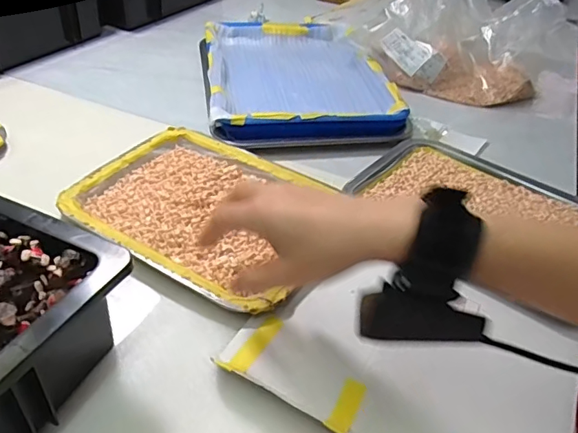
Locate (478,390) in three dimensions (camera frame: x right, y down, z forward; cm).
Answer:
(13.8, 12.6, 36.4)

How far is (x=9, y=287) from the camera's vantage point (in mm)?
331

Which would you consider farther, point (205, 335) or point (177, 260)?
point (177, 260)

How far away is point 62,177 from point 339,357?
0.400 m

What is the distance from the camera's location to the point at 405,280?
0.291m

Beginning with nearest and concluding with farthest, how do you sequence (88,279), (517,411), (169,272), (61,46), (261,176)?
(88,279) < (517,411) < (169,272) < (261,176) < (61,46)

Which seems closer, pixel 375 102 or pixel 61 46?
pixel 375 102

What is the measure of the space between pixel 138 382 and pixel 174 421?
0.040 m

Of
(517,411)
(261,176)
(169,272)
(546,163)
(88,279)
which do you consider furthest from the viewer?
(546,163)

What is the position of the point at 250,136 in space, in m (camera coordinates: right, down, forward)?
(-0.047, -0.098, 0.616)

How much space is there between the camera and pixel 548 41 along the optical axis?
0.741m

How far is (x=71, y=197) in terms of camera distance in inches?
19.87

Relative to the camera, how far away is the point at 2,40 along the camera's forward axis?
0.715m

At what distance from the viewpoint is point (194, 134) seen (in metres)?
0.603

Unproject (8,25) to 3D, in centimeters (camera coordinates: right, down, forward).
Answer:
(-40.2, -27.3, 71.9)

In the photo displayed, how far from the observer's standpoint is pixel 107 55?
0.813 m

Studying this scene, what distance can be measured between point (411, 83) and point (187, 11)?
502 mm

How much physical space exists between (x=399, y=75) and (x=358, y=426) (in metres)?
0.568

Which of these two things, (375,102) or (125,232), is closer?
(125,232)

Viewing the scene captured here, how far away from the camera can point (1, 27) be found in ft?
2.329

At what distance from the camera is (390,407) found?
0.354 meters

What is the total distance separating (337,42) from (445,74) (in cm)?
20.4

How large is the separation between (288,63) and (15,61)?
0.408 m
